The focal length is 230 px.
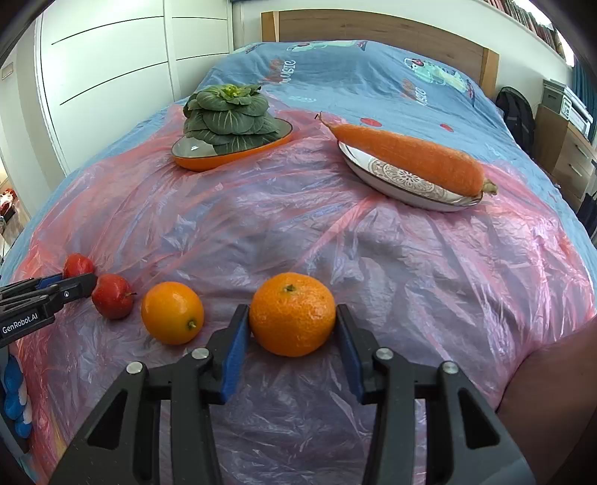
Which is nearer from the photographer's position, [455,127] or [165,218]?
[165,218]

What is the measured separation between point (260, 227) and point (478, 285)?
162 millimetres

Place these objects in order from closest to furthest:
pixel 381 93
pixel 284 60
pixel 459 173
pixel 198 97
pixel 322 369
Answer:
pixel 322 369 → pixel 459 173 → pixel 198 97 → pixel 381 93 → pixel 284 60

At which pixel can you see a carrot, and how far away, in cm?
(410, 157), 20.5 cm

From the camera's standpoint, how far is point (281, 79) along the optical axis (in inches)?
28.19

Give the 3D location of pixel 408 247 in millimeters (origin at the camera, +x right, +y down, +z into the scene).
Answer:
(80, -2, 143)

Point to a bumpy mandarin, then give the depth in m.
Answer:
(292, 314), 0.099 m

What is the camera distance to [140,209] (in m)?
0.192

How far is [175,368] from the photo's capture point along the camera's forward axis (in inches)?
2.63

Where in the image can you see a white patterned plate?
[403,183]

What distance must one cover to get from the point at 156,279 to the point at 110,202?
0.151m

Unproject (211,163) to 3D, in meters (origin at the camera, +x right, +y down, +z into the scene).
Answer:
(-0.087, -0.094, 0.226)

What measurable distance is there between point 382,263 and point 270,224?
0.274 ft

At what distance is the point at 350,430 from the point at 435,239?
5.51 inches

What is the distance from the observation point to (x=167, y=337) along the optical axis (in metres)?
0.108

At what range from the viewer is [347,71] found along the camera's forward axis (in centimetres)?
63.7

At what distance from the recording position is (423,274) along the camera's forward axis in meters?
0.127

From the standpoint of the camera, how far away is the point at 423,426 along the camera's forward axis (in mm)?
76

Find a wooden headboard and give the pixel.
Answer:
[373,29]

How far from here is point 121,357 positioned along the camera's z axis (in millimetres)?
104

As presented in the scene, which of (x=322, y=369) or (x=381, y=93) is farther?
(x=381, y=93)
